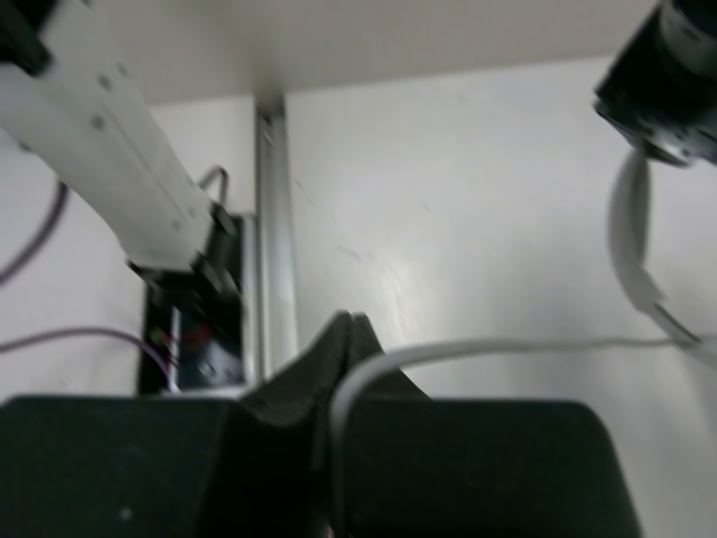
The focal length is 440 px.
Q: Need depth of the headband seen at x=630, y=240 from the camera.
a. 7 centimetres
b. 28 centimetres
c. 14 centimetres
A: b
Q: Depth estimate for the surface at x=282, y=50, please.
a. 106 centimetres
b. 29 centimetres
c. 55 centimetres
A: c
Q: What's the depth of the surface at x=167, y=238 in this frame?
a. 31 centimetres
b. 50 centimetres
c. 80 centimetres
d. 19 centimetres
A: a
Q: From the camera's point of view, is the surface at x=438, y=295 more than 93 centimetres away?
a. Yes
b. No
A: b
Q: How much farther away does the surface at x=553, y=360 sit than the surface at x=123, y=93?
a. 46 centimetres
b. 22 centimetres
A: b
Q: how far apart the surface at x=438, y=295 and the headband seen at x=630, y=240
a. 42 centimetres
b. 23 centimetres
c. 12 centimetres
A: b
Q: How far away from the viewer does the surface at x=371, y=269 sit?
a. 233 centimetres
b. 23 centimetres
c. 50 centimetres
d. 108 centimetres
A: c
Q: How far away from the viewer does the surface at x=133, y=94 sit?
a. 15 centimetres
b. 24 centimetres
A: b
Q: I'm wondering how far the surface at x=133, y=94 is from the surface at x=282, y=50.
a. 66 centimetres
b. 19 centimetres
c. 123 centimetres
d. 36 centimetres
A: d
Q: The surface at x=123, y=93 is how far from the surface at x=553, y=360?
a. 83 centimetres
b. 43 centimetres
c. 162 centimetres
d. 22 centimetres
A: b
